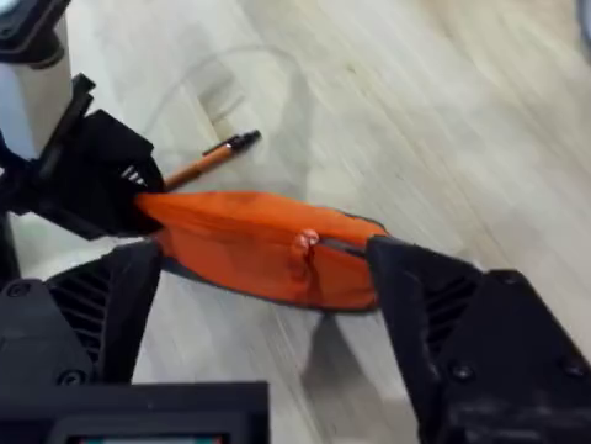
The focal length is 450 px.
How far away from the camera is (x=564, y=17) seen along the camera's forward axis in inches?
14.80

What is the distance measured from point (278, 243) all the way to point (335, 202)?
10.7 cm

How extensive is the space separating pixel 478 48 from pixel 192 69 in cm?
29.2

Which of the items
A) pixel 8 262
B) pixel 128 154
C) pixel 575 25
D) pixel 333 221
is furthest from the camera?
pixel 8 262

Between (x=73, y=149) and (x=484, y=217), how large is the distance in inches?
12.08

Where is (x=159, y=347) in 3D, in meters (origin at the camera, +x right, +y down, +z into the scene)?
(-0.130, 0.119, 0.423)

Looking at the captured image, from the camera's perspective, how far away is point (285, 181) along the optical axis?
423 mm

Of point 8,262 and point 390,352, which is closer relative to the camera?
point 390,352

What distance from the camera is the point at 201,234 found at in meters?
0.343

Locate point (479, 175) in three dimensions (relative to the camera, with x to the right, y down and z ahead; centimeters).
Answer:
(14.4, -3.7, 36.7)

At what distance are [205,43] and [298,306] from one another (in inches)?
12.45

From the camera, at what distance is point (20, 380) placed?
0.102 metres

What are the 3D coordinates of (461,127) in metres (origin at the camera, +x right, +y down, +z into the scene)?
(0.136, -0.078, 0.381)

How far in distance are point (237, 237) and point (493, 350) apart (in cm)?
22.9

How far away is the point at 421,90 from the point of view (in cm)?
40.2

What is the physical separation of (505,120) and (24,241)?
525mm

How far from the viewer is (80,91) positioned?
30.6cm

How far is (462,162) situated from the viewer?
374 millimetres

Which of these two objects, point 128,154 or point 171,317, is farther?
point 171,317

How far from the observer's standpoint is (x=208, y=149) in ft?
1.514

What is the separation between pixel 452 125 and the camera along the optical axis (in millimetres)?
384

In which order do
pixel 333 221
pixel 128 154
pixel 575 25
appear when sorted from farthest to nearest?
pixel 575 25 → pixel 128 154 → pixel 333 221

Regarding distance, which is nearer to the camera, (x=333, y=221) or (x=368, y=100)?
(x=333, y=221)
